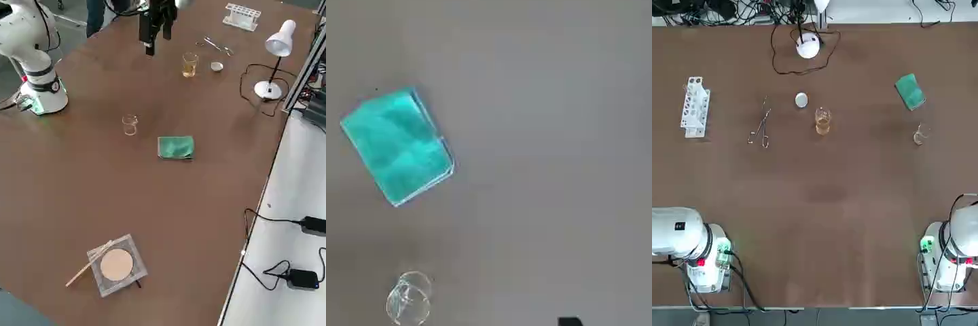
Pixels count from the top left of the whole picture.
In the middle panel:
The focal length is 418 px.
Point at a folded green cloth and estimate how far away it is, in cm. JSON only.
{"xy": [397, 145], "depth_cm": 59.5}
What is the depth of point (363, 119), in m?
0.584
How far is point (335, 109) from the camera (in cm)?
60.3
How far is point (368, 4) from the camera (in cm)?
58.7
